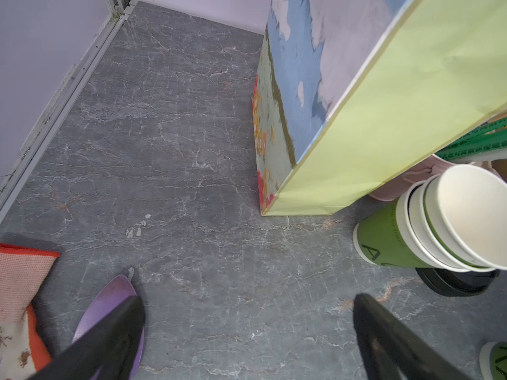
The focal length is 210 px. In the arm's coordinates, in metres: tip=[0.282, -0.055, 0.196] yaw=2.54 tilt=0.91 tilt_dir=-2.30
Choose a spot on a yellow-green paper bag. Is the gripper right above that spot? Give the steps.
Yellow-green paper bag: pixel (397, 115)
Going straight down, the gripper lands at: (217, 301)
Offset right in the image ≈ 0.095 m
Offset up in the image ≈ 0.099 m
Image right, in the arm's axes = (cos(yaw), sin(yaw)) = (cos(2.54), sin(2.54)) = (-0.824, 0.566)
Image up, in the arm's axes = (-sin(yaw), cos(yaw)) = (-0.566, -0.824)
Move = offset right × image right + offset up × image up = 0.095 × (-0.824, 0.566) + 0.099 × (-0.566, -0.824) = (-0.134, -0.028) m
New position = tip + move = (0.282, -0.055) + (-0.134, -0.028) = (0.148, -0.083) m
Distance to move = √((-0.134)² + (-0.028)²) = 0.137 m
Lined up (within 0.02 m)? 0.137 ≥ 0.02, so no
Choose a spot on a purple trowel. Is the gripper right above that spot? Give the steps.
Purple trowel: pixel (113, 296)
Going straight down, the gripper lands at: (217, 301)
Offset right in the image ≈ -0.114 m
Offset up in the image ≈ 0.005 m
Image right, in the arm's axes = (cos(yaw), sin(yaw)) = (cos(2.54), sin(2.54)) = (-0.824, 0.566)
Image up, in the arm's axes = (-sin(yaw), cos(yaw)) = (-0.566, -0.824)
Move = offset right × image right + offset up × image up = -0.114 × (-0.824, 0.566) + 0.005 × (-0.566, -0.824) = (0.091, -0.069) m
New position = tip + move = (0.282, -0.055) + (0.091, -0.069) = (0.373, -0.124) m
Distance to move = √(0.091² + (-0.069)²) = 0.114 m
Lined up (within 0.02 m)? 0.114 ≥ 0.02, so no
